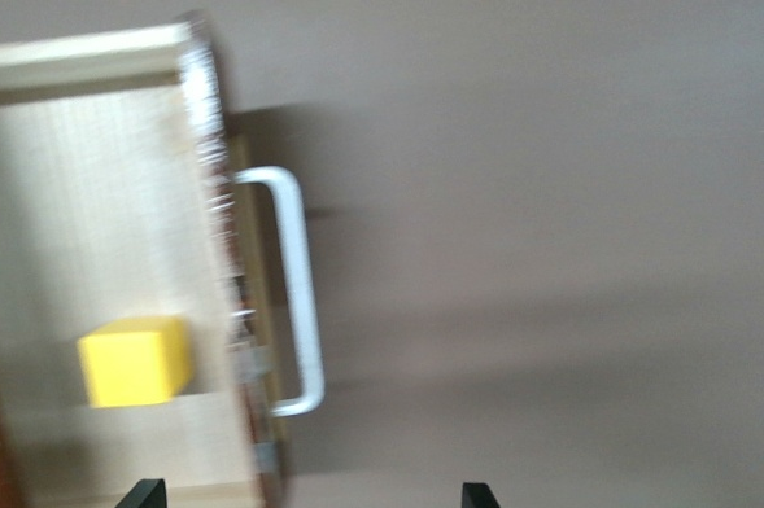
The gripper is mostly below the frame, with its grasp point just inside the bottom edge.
Which way is the block at x=132, y=362 from the fingertips, left or right, and how far? Tell me briefly. Close to 12.6 centimetres left.
gripper pushed 20 centimetres where it points... still short of the block at x=132, y=362? No
Tell me the up/down offset of the block at x=132, y=362 relative to the end effector's line of sight in the wrist image. Answer in a sentence. Go 1.1 centimetres up.
